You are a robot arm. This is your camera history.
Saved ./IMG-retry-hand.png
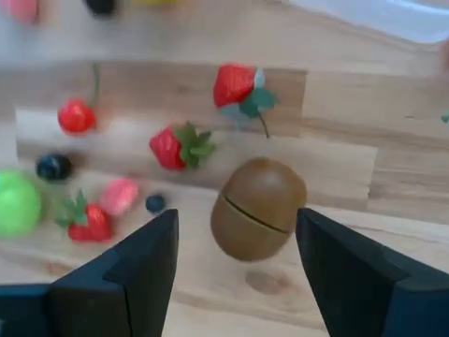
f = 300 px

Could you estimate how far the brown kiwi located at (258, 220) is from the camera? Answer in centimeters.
17.4 cm
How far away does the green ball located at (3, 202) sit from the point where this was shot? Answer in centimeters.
22.0 cm
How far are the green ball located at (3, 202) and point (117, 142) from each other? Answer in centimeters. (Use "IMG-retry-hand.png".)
9.5 cm
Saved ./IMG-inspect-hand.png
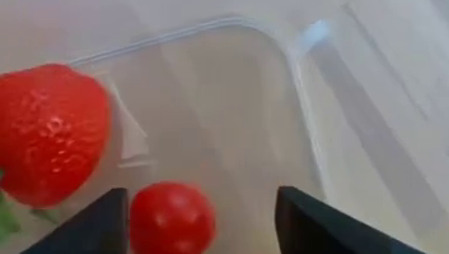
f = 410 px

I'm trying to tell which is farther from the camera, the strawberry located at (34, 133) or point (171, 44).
Point (171, 44)
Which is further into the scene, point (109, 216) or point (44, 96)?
Point (44, 96)
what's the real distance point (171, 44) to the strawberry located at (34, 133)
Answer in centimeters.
5.7 cm
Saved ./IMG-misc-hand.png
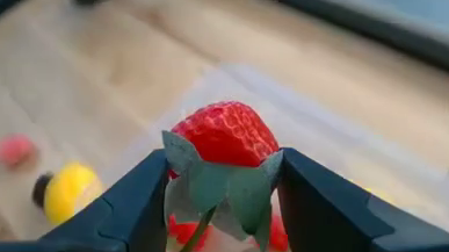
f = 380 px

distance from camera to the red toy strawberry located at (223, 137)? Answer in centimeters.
9.9 cm
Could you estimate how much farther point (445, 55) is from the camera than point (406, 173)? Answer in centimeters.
4.3 cm
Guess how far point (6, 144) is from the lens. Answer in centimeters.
32.1 cm
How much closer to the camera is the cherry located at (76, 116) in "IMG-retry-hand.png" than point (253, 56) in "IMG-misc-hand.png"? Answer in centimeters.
14.9 cm
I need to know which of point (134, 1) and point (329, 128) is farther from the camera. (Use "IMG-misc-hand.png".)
Point (134, 1)
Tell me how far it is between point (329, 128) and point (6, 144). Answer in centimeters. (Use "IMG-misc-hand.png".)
27.8 cm
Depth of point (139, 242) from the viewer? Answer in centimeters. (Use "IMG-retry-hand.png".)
7.6 cm
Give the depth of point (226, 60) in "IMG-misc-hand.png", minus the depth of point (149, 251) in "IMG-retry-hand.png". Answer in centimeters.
29.1 cm
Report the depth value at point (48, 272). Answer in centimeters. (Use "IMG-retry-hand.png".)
26.6 cm
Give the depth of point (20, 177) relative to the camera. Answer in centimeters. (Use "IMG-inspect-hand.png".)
10.5 cm
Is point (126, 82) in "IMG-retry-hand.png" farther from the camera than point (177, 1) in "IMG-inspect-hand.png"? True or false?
True
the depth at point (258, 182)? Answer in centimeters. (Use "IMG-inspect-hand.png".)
14.4 cm
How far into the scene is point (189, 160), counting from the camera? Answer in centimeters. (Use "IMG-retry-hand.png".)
20.2 cm
